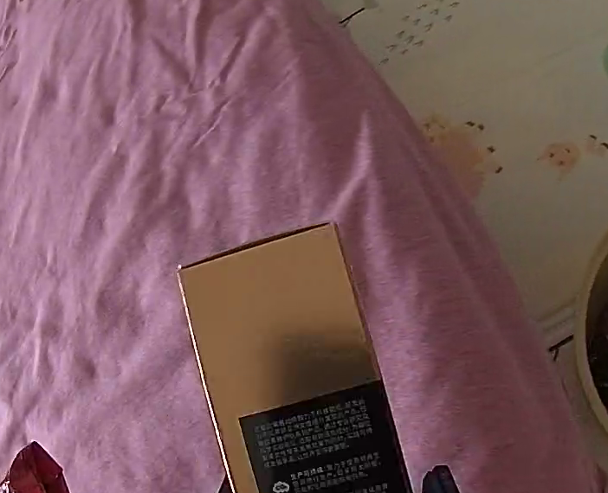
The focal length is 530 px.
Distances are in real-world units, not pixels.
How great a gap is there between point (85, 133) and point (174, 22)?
124mm

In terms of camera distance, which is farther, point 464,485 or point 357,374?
point 464,485

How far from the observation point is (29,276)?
42.0 cm

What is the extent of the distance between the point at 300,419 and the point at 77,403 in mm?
301

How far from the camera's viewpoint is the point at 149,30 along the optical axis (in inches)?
17.63

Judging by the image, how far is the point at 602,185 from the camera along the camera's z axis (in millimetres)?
708

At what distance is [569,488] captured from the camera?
0.20m

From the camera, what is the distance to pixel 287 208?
30.8cm

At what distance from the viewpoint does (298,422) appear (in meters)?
0.10

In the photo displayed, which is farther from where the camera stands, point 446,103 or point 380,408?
point 446,103

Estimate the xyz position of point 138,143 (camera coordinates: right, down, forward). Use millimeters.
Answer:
(-127, -83, 394)

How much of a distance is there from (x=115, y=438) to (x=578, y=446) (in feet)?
0.91

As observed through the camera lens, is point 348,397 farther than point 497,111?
No

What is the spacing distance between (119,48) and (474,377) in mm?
423

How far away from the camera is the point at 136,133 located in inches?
15.75

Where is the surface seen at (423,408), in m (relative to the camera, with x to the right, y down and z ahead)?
(0.054, 0.073, 0.230)

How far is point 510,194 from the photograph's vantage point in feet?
2.53
